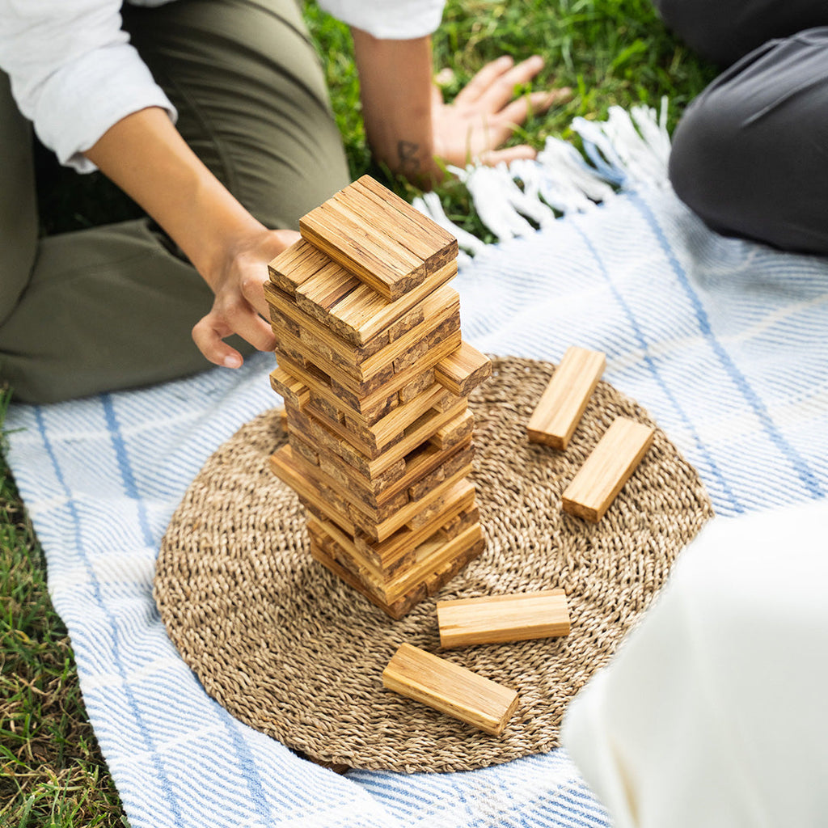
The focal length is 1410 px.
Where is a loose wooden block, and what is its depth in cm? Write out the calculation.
Pixel: (450, 689)
Edge pixels: (389, 662), (512, 716)
Apparent span = √((512 − 389)² + (716 − 662)²) = 134 px
Physical span ≈ 7.4 cm
Depth = focal length × physical span / apparent span = 1410 × 7.4 / 134 = 77.9 cm
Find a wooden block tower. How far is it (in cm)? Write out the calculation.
Pixel: (378, 394)
Edge pixels: (354, 183), (401, 614)
Apparent span = √((401 − 354)² + (614 − 183)²) = 434 px
Physical span ≈ 22.3 cm
Depth = focal length × physical span / apparent span = 1410 × 22.3 / 434 = 72.4 cm
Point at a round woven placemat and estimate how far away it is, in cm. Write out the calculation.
Pixel: (349, 644)
Edge pixels: (175, 644), (710, 515)
Apparent span = √((710 − 175)² + (644 − 515)²) = 550 px
Physical span ≈ 32.6 cm
Depth = focal length × physical span / apparent span = 1410 × 32.6 / 550 = 83.6 cm
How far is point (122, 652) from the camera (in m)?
0.832
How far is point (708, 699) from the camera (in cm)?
52.7
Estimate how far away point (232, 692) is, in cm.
80.7
